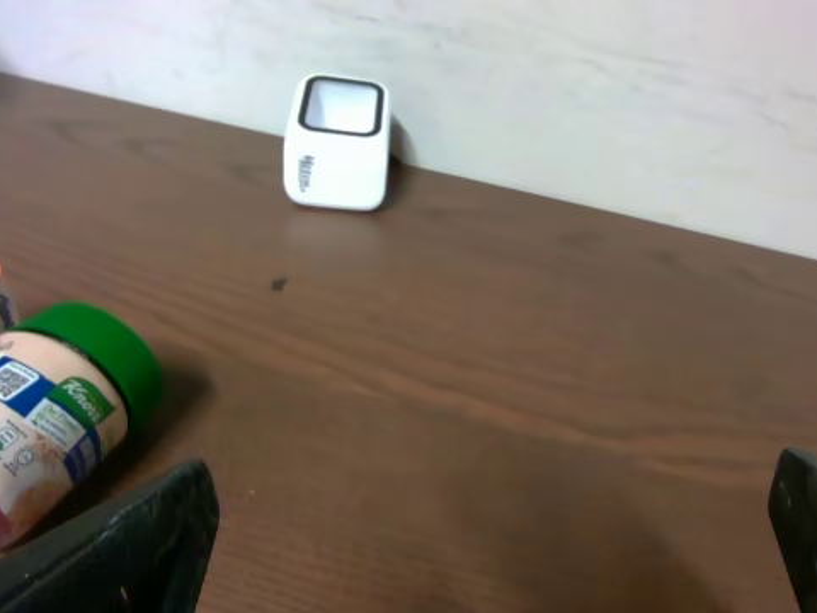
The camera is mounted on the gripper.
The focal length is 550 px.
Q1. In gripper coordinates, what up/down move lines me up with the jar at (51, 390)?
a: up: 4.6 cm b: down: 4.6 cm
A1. b

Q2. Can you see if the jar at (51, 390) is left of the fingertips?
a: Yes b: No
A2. a

